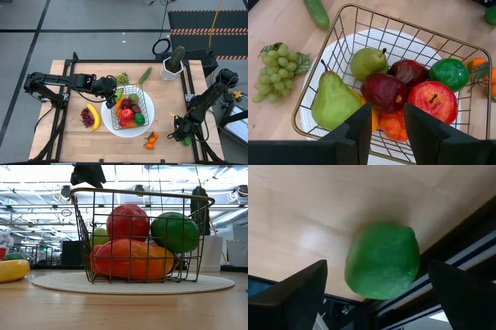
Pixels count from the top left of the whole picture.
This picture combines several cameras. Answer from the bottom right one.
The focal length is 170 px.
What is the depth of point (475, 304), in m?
0.068
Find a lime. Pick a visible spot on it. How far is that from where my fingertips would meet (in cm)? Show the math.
Where the fingertips would meet: pixel (377, 265), depth ≈ 10.9 cm
Lime: pixel (382, 259), depth ≈ 10.0 cm
Forward = object depth − fingertip depth = 10.0 − 10.9 = -0.9 cm
Right of the fingertips ≈ 0.2 cm
Down from the fingertips ≈ -0.5 cm
Straight-line distance = √(forward² + right² + down²) = √((-0.9)² + 0.2² + (-0.5)²) = 1.0 cm
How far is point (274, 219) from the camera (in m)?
0.127
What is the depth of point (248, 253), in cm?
16.7
